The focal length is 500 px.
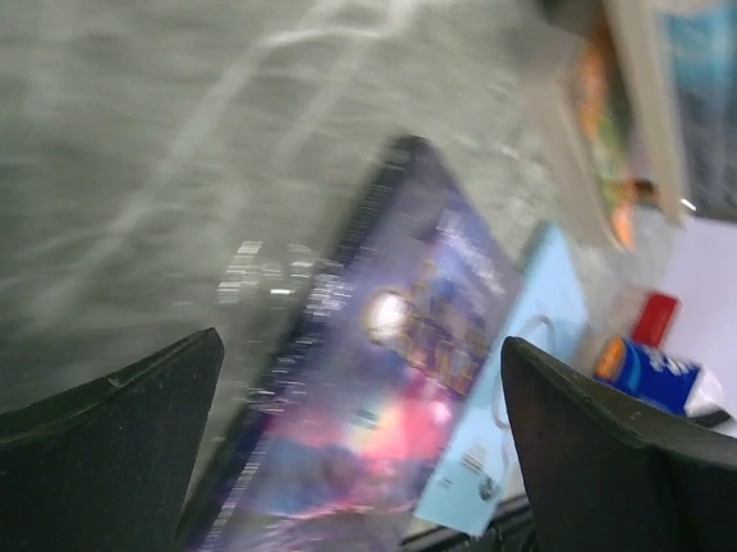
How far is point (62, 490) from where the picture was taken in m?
0.08

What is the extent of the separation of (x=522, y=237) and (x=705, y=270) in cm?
58.6

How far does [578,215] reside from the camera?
37.7cm

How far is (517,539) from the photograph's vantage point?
51.8cm

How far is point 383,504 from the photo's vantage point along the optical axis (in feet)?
0.84

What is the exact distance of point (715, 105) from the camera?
0.27 m

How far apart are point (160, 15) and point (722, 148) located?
32.5 centimetres

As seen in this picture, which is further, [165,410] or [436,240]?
[436,240]

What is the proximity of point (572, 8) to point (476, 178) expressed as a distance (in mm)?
109

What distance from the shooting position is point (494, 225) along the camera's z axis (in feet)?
0.99

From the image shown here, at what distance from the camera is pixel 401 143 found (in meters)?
0.21

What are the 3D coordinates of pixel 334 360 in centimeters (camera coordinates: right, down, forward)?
(-1.3, 3.3, 19.3)

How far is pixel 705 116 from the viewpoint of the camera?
28.1 centimetres

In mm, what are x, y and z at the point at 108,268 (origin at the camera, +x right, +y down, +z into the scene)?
(-73, -2, 141)

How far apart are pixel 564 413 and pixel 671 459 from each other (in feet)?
0.11

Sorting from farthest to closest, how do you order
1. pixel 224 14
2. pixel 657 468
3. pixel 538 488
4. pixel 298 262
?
pixel 298 262, pixel 224 14, pixel 538 488, pixel 657 468

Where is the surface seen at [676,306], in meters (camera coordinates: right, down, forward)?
(0.427, 0.042, 0.680)

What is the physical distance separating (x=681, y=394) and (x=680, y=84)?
39.8 centimetres

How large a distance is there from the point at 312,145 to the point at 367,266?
49mm

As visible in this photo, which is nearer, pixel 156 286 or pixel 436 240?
pixel 156 286

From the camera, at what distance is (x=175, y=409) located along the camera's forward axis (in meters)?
0.12

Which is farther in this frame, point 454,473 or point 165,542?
point 454,473

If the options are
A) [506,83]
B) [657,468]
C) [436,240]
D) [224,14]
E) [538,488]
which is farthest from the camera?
[506,83]
